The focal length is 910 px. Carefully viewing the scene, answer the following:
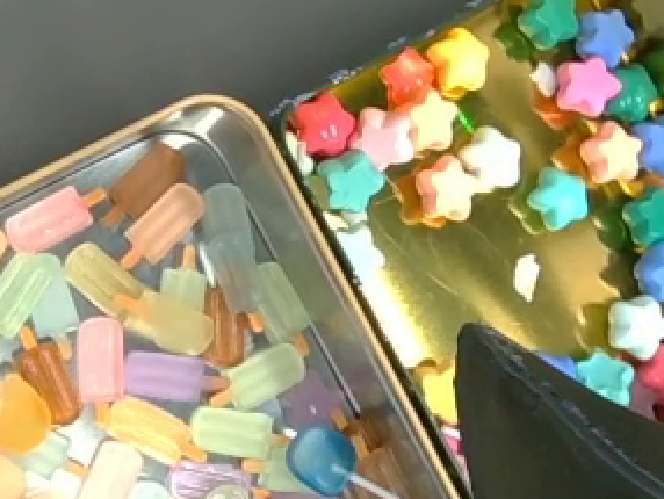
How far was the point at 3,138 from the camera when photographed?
290 mm

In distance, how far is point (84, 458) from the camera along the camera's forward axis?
28.9 cm

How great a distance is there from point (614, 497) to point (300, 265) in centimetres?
21.9

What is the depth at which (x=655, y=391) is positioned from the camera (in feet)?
1.209

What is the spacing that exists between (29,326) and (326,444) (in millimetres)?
109

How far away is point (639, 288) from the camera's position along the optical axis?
37.5cm

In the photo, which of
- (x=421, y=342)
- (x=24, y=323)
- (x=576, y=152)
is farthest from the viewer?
(x=576, y=152)

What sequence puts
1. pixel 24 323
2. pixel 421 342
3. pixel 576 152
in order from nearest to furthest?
pixel 24 323 → pixel 421 342 → pixel 576 152

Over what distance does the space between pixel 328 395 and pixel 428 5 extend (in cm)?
15.4

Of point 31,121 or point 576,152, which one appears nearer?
point 31,121

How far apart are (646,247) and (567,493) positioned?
0.288m

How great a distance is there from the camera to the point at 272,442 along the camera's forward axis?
31.3 centimetres

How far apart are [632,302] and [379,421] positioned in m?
0.119

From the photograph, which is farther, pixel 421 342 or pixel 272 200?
pixel 421 342

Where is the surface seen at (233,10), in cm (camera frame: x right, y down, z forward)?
(-3.6, -8.6, 32.4)

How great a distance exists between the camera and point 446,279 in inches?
13.58

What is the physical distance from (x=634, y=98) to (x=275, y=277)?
163 mm

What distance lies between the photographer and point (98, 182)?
30.0 centimetres

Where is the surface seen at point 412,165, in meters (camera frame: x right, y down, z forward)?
(0.029, -0.031, 0.342)

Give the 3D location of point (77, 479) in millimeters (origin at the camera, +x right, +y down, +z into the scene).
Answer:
(-83, 75, 288)

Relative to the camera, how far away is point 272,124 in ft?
0.931

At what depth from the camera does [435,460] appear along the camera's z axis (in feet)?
0.933
